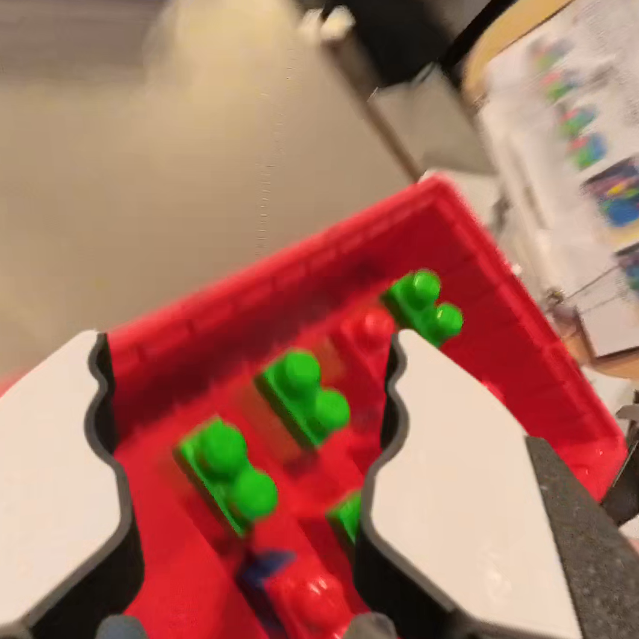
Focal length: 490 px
Q1. I want to know how far the point at column 342, row 489 is from the camera.
A1. roughly 37.6cm

Q2. Guess how far the point at column 169, row 168 is from the lens.
A2. roughly 40.9cm

Q3. What's the z-distance of the point at column 24, row 580 from the camera?
A3. roughly 5.7cm

Q4. Taking 20cm as the threshold, is the point at column 636, row 210 beyond it from the camera?
A4. yes

Q5. What's the distance from my viewpoint to the point at column 243, row 43?
A5. roughly 51.9cm

Q6. The point at column 588, row 498 vs the point at column 591, row 96: is the first one nearer the camera?
A6. yes

Q7. How far is the point at column 169, row 168 from the point at column 636, row 210?
A7. roughly 36.5cm

